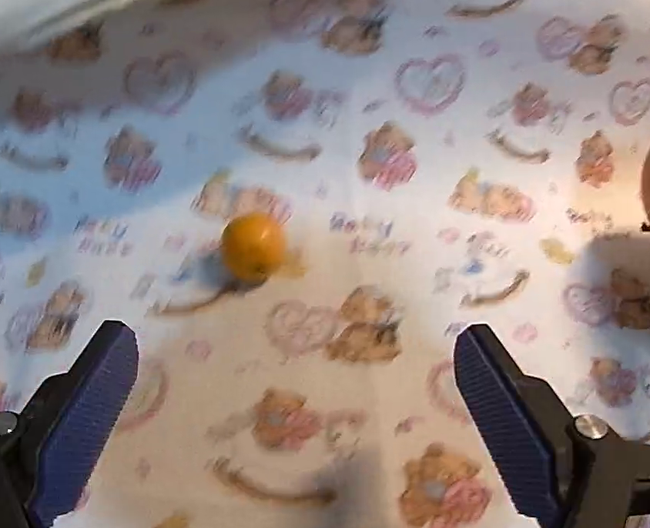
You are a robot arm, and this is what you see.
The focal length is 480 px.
Input: what depth is the spot at (105, 340) at
Output: 0.091 m.
Input: what depth is the spot at (236, 105) at
Output: 0.215 m.
Input: what depth is the spot at (171, 113) at
Output: 0.213 m.
